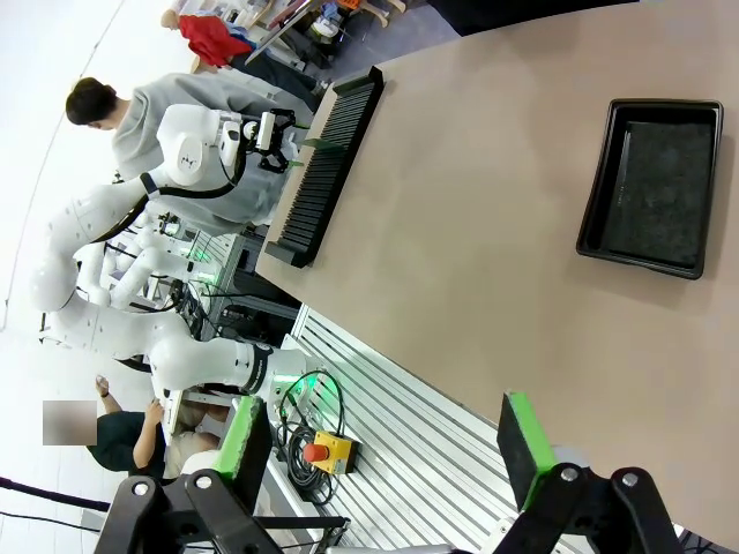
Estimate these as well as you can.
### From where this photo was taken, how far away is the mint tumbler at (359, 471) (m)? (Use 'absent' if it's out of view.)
absent

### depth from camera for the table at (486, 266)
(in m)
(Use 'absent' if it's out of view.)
0.51m

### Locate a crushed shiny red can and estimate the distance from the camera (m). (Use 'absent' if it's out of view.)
absent

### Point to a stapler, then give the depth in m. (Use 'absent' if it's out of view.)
absent

